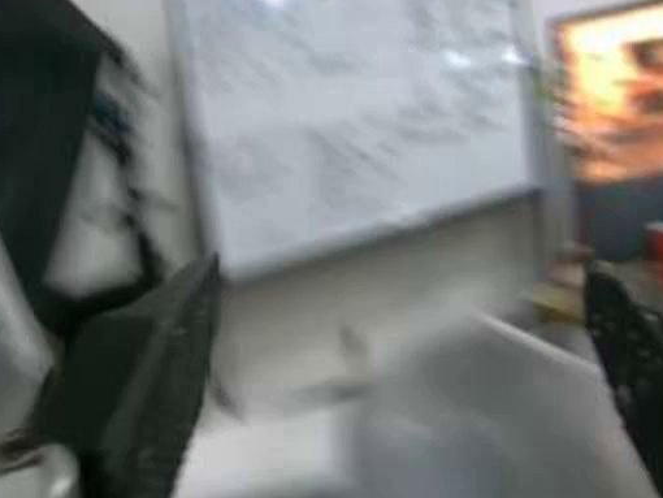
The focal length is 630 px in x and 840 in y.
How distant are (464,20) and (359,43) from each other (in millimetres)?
460

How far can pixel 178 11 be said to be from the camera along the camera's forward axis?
2.244 metres

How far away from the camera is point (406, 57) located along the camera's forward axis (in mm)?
2485

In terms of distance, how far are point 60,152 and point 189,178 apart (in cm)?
131.9

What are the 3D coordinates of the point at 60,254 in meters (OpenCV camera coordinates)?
(-0.465, 0.008, 1.093)

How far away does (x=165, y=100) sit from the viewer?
240.9 centimetres

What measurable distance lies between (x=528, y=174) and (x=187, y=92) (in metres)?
1.463

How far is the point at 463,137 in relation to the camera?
102.40 inches

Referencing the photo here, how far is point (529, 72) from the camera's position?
8.749 ft

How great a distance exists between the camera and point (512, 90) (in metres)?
2.654

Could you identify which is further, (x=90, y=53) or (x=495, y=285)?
(x=495, y=285)

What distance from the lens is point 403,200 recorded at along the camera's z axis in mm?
2544

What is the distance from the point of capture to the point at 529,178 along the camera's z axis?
2748 millimetres

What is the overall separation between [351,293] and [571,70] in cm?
159.0

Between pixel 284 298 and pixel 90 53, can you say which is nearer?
pixel 90 53

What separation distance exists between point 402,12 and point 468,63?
1.075ft

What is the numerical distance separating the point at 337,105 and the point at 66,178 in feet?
4.636

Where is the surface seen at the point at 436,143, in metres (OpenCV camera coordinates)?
(0.428, -0.318, 2.564)

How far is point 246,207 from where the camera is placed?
2348mm

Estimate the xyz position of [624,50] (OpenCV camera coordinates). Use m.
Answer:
(0.538, -0.273, 1.142)

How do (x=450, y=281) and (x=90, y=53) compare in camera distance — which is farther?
(x=450, y=281)
